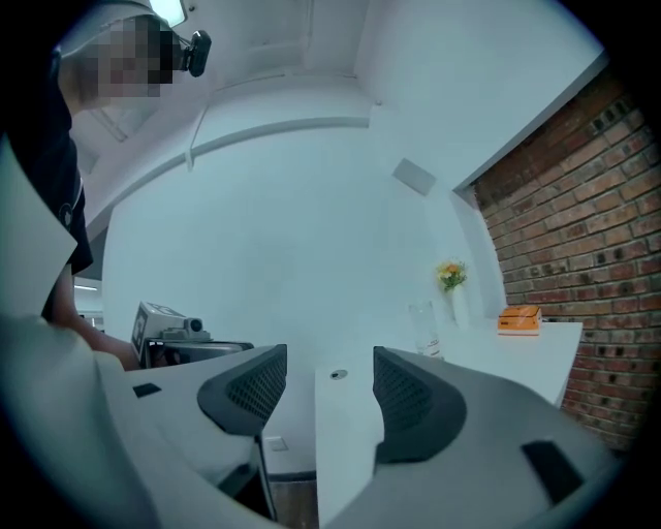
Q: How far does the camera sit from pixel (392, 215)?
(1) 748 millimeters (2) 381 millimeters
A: 1
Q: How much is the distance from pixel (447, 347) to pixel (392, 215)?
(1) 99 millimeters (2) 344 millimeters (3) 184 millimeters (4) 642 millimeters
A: 4
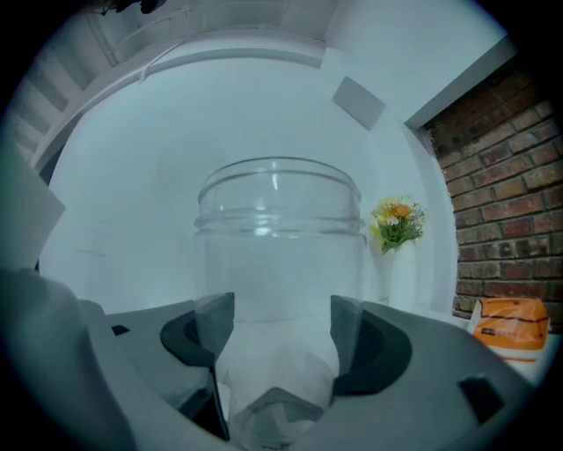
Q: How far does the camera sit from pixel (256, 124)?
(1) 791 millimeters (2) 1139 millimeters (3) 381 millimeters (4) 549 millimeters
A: 3
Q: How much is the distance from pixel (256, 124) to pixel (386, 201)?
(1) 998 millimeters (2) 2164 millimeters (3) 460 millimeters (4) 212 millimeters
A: 3
